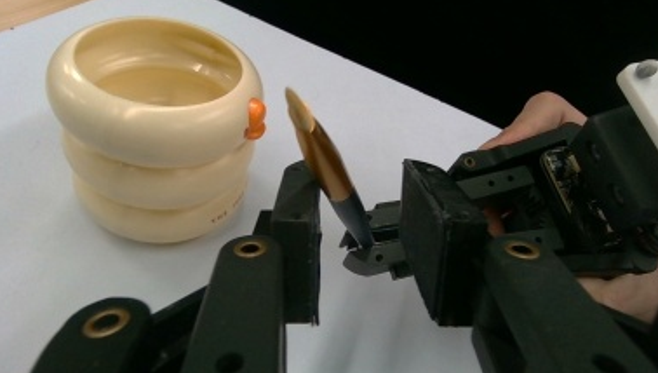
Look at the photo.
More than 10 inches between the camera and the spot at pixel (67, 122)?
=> No.
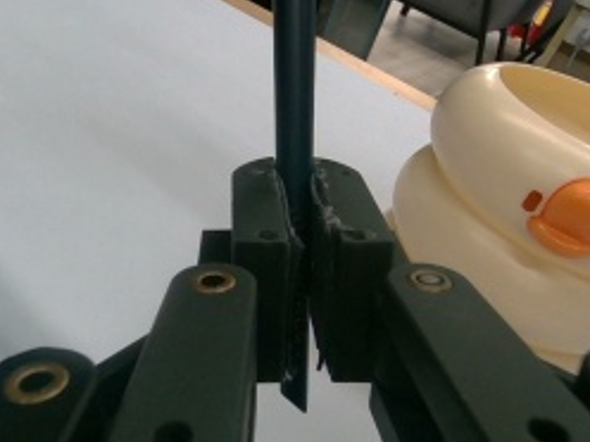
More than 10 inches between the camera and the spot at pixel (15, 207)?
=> No.
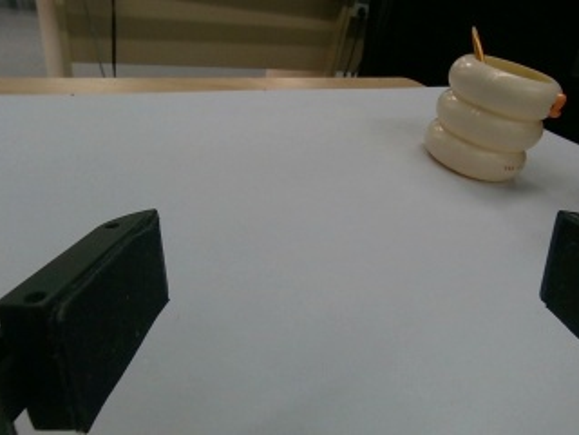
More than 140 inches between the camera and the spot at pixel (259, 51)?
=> No.
